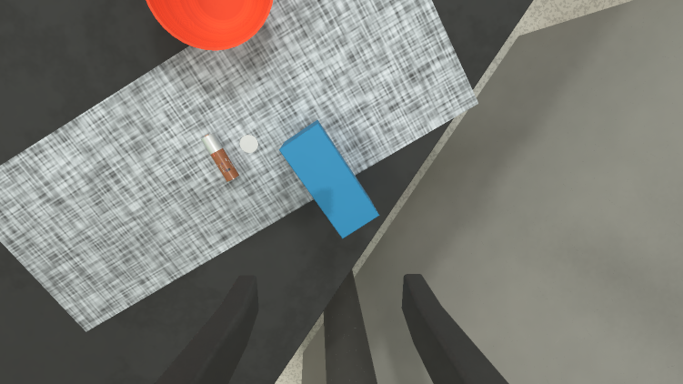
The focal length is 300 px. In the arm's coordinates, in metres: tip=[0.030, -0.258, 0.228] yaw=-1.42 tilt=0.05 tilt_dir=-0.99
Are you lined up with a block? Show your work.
Block: pixel (328, 179)
Where the gripper would land: (321, 184)
Error right in the image ≈ 0.009 m
Error up in the image ≈ 0.006 m
Image right, in the arm's axes = (cos(yaw), sin(yaw)) = (cos(-1.42), sin(-1.42)) = (0.150, -0.989)
Image up, in the arm's axes = (-sin(yaw), cos(yaw)) = (0.989, 0.150)
Move = error right × image right + error up × image up = 0.009 × (0.150, -0.989) + 0.006 × (0.989, 0.150) = (0.007, -0.008) m
New position = tip + move = (0.030, -0.258) + (0.007, -0.008) = (0.037, -0.266) m
Distance to move = √(0.007² + (-0.008)²) = 0.011 m
Lined up (within 0.02 m)? 0.011 < 0.02, so yes
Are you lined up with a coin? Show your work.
Coin: pixel (248, 144)
Where the gripper would land: (321, 184)
Error right in the image ≈ -0.096 m
Error up in the image ≈ 0.038 m
Image right, in the arm's axes = (cos(yaw), sin(yaw)) = (cos(-1.42), sin(-1.42)) = (0.150, -0.989)
Image up, in the arm's axes = (-sin(yaw), cos(yaw)) = (0.989, 0.150)
Move = error right × image right + error up × image up = -0.096 × (0.150, -0.989) + 0.038 × (0.989, 0.150) = (0.023, 0.101) m
New position = tip + move = (0.030, -0.258) + (0.023, 0.101) = (0.053, -0.157) m
Distance to move = √(0.023² + 0.101²) = 0.104 m
Lined up (within 0.02 m)? 0.104 ≥ 0.02, so no
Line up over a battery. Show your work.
Battery: pixel (220, 156)
Where the gripper would land: (321, 184)
Error right in the image ≈ -0.130 m
Error up in the image ≈ 0.024 m
Image right, in the arm's axes = (cos(yaw), sin(yaw)) = (cos(-1.42), sin(-1.42)) = (0.150, -0.989)
Image up, in the arm's axes = (-sin(yaw), cos(yaw)) = (0.989, 0.150)
Move = error right × image right + error up × image up = -0.130 × (0.150, -0.989) + 0.024 × (0.989, 0.150) = (0.004, 0.132) m
New position = tip + move = (0.030, -0.258) + (0.004, 0.132) = (0.034, -0.126) m
Distance to move = √(0.004² + 0.132²) = 0.132 m
Lined up before moving (within 0.02 m)? 0.132 ≥ 0.02, so no
